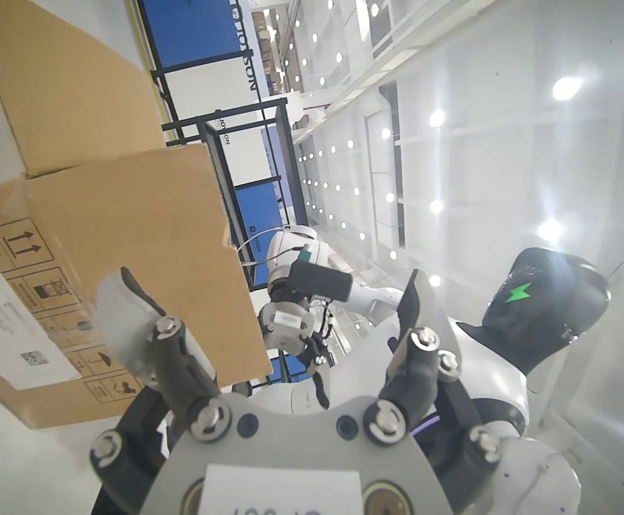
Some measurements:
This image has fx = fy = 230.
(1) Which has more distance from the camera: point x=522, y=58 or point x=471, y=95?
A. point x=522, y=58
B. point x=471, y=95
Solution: B. point x=471, y=95
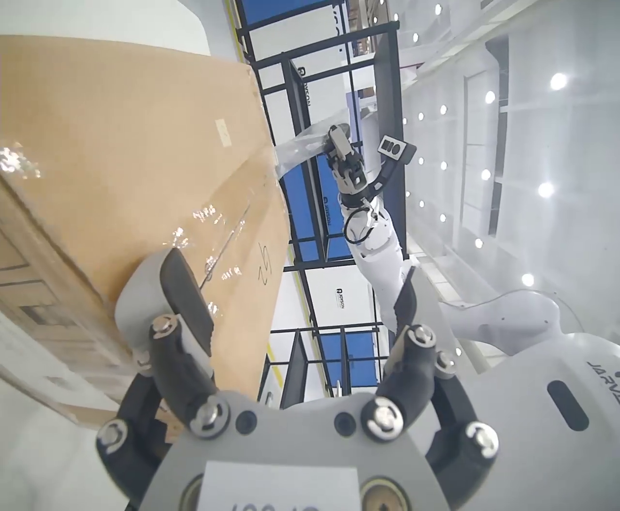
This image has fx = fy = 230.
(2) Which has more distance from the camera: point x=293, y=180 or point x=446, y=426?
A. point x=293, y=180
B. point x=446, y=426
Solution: A. point x=293, y=180
